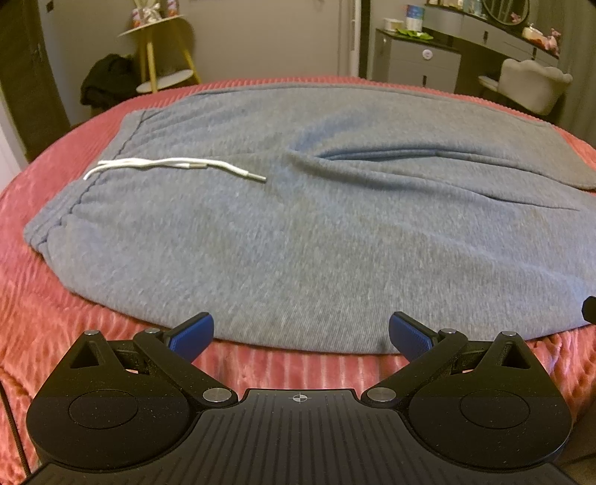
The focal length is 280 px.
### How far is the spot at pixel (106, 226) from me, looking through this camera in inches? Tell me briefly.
10.3 inches or so.

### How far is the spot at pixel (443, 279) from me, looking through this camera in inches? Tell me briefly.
8.7 inches or so.

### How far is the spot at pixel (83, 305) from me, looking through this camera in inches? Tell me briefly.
7.6 inches or so.

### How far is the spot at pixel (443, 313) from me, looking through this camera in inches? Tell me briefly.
7.9 inches or so.

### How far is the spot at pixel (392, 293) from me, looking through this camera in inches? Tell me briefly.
8.5 inches or so.

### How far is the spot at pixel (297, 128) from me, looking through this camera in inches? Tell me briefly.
13.4 inches or so.

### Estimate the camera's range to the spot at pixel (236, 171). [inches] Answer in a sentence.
That's 11.9 inches.

